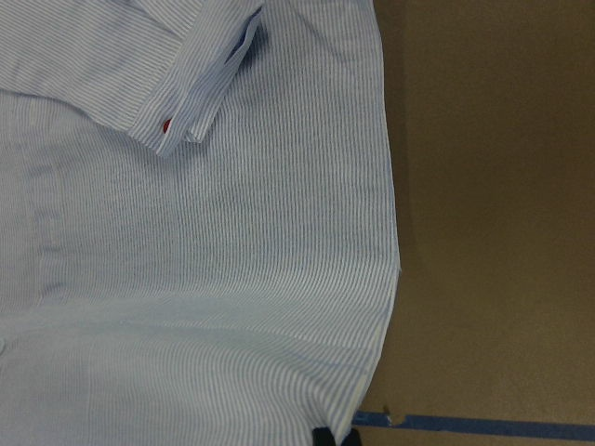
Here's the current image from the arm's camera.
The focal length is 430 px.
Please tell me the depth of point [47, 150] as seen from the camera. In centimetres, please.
Maybe 32.9 centimetres.
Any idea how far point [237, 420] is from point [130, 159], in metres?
Close to 0.197 metres.
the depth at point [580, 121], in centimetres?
About 23.2 centimetres from the camera.
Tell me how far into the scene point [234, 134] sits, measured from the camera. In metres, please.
I'd say 0.281 metres.
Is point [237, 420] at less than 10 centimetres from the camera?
No.
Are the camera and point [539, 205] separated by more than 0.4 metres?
No.
